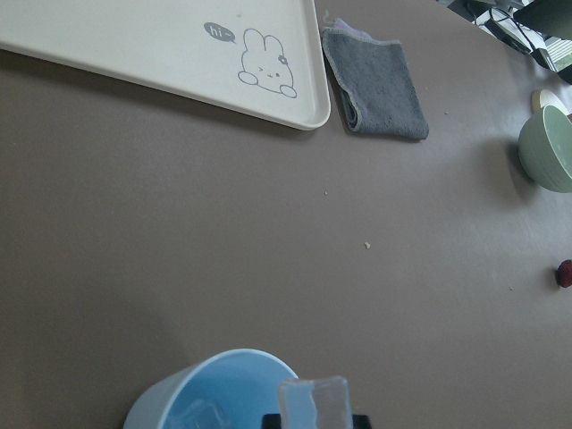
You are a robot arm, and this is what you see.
(1) In this photo, does the surface at x=474, y=42 lie less than 130 cm from the point the shot was taken from? (Y/N)
Solution: Y
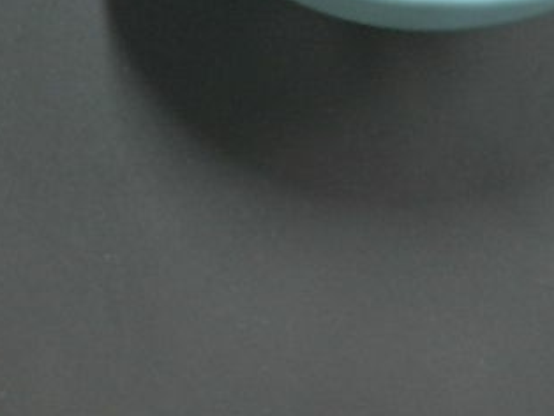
(2) In this photo, does the surface at x=113, y=154 lie less than 32 cm from the point the shot was taken from? (Y/N)
Solution: Y
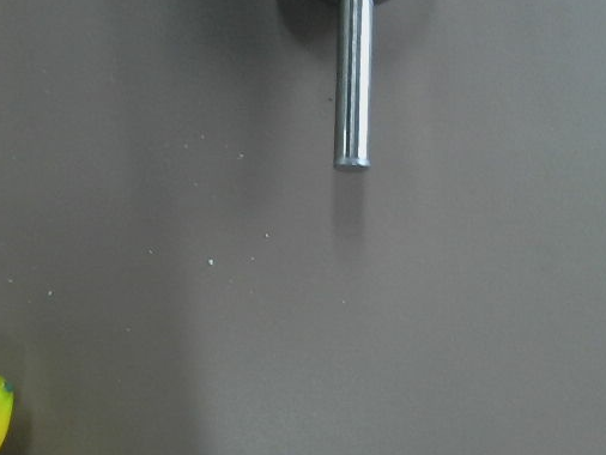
(3) In this photo, does the surface at x=98, y=49 lie less than 60 cm from the point the shot was taken from? (Y/N)
Solution: Y
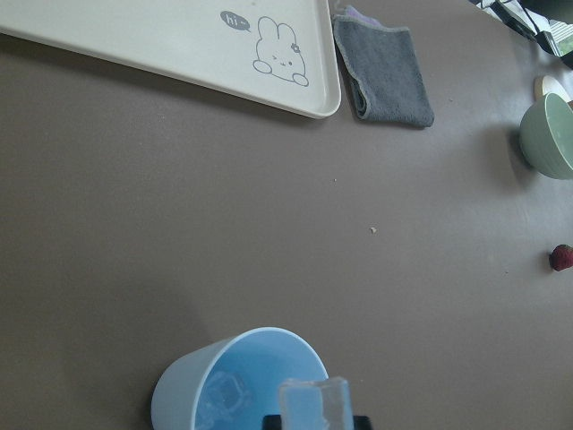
(4) In this photo, does the surface at x=70, y=296 lie less than 10 cm from the point the shot was taken from? (Y/N)
Solution: N
